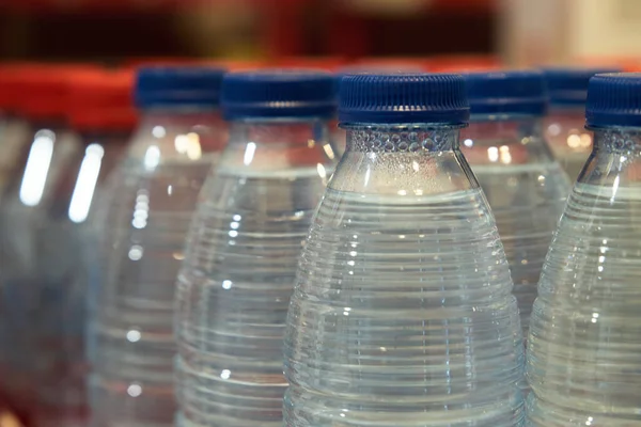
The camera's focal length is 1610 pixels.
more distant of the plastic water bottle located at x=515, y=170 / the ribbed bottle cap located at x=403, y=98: plastic water bottle
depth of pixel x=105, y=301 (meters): 0.590
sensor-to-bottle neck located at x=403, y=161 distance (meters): 0.412
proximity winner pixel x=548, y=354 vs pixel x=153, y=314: pixel x=548, y=354
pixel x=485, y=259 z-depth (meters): 0.412
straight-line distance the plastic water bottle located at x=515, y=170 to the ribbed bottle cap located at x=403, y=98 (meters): 0.090
